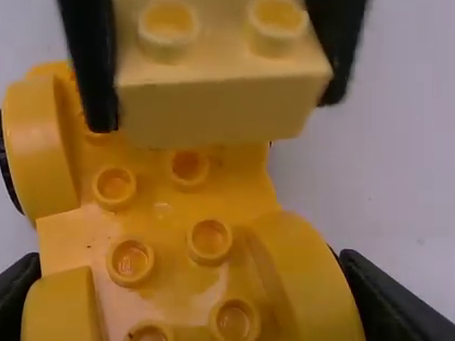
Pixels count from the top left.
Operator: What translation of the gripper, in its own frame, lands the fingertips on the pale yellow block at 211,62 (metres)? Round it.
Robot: 0.00 meters to the right, 0.05 meters up and 0.01 meters back from the fingertips.
